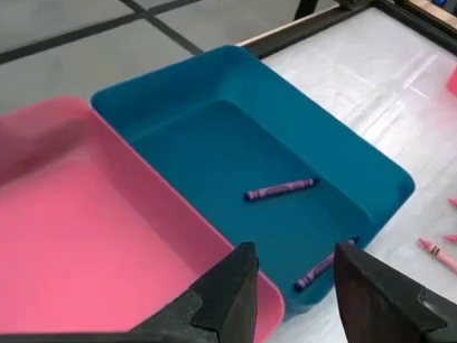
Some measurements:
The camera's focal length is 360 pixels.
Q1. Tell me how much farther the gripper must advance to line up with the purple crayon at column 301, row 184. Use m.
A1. 0.280

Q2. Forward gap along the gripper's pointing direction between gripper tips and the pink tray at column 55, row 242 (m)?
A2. 0.161

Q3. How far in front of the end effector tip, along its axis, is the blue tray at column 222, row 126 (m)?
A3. 0.329

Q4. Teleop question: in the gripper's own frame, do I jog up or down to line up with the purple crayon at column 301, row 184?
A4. down

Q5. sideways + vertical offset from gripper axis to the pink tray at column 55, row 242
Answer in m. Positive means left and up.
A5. [+0.175, -0.075]

